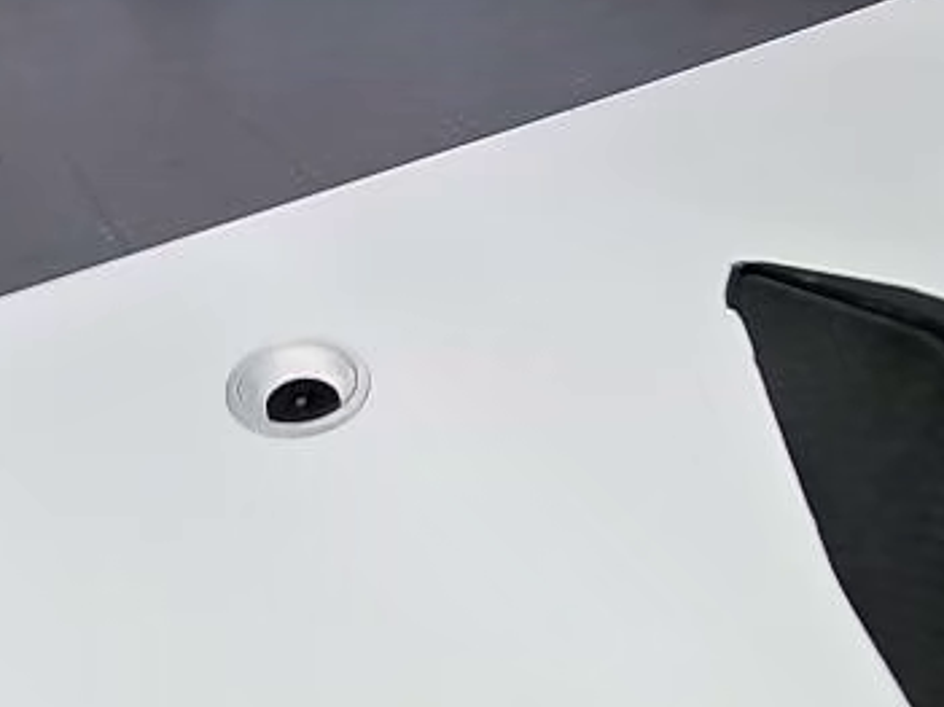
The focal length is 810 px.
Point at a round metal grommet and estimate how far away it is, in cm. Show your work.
Pixel: (294, 388)
Edges: (227, 389), (367, 389)
Apparent size = 367 - 227 = 140 px
Physical size ≈ 6.4 cm
Distance from the camera = focal length * physical size / apparent size = 810 * 6.4 / 140 = 37.0 cm
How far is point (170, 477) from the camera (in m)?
0.325
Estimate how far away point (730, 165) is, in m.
0.527
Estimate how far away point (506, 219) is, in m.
0.481
